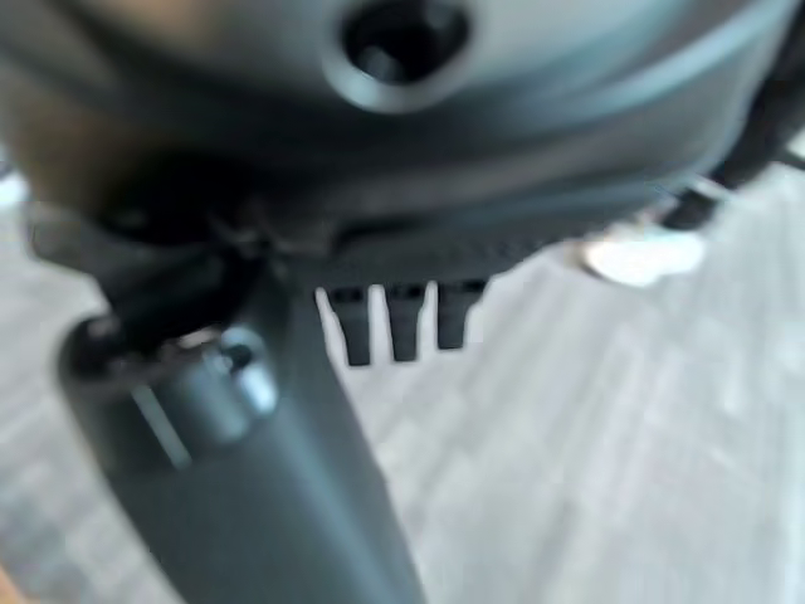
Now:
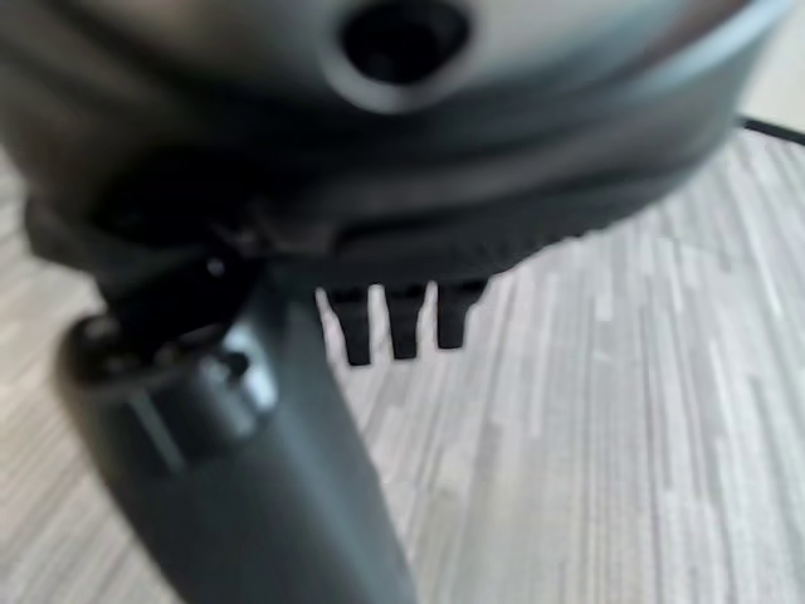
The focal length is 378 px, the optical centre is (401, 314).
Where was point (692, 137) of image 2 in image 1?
on the gripper
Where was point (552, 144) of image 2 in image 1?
on the gripper
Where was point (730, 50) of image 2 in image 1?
on the gripper
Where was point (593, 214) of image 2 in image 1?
on the gripper
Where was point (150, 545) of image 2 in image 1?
on the gripper
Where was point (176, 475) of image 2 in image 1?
on the gripper
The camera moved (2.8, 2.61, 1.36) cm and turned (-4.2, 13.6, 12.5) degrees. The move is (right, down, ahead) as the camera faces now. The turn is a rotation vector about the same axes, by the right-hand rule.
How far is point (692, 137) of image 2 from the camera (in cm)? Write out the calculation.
In image 1: it moves with the camera, so can't triangulate
Depth ≈ 4.9 cm
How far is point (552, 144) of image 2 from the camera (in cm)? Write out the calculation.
In image 1: it moves with the camera, so can't triangulate
Depth ≈ 4.7 cm
